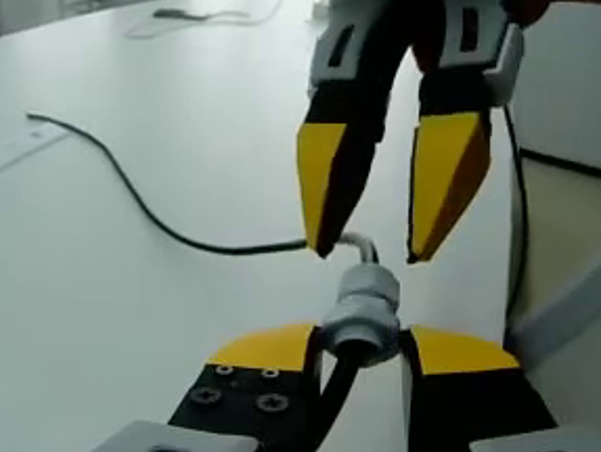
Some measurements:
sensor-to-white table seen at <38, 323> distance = 314 mm
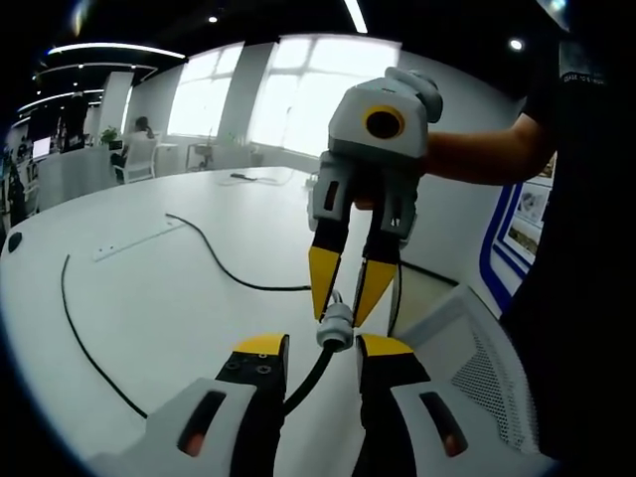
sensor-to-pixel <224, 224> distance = 583 mm
